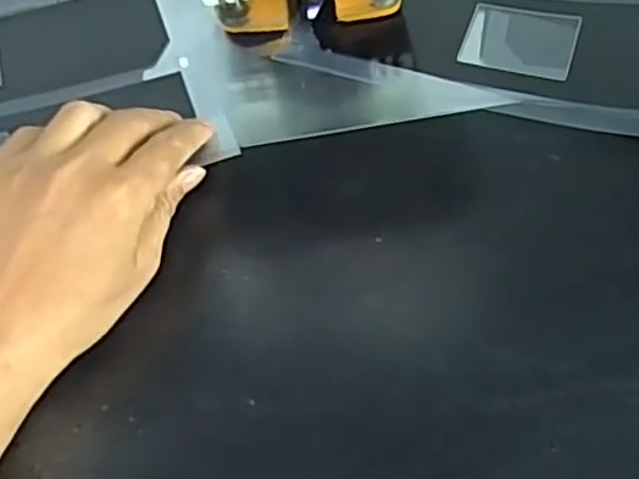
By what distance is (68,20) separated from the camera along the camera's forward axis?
479 millimetres

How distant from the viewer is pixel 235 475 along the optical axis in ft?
1.07

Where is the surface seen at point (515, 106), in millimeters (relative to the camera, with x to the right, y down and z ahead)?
(115, -78, 403)

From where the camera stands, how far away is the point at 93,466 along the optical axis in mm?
337

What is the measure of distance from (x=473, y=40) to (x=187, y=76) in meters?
0.18

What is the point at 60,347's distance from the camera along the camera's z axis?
33.2 cm

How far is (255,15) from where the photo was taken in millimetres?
455

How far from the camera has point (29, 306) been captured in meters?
0.32

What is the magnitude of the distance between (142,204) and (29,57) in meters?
0.18

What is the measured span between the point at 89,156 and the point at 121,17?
0.17 m

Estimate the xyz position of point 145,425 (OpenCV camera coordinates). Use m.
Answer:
(-0.073, 0.081, 0.342)

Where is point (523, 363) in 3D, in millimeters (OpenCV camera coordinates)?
(97, 57, 330)

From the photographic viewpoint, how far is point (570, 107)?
39.3 cm

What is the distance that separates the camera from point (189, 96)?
1.431ft

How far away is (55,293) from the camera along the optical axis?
0.32 metres
